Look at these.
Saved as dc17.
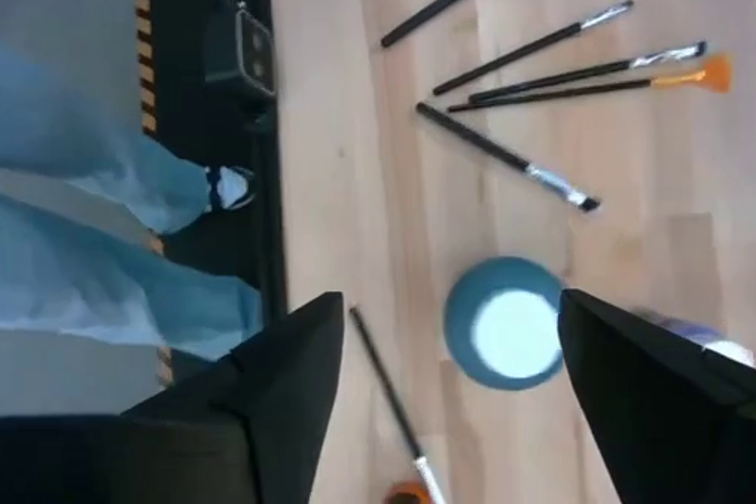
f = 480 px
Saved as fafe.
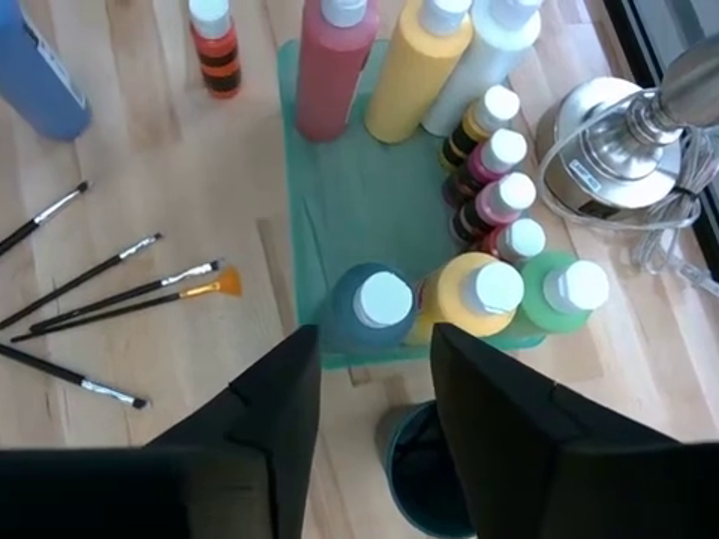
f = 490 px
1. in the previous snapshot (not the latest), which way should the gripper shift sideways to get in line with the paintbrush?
right
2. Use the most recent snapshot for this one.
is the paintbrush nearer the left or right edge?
left
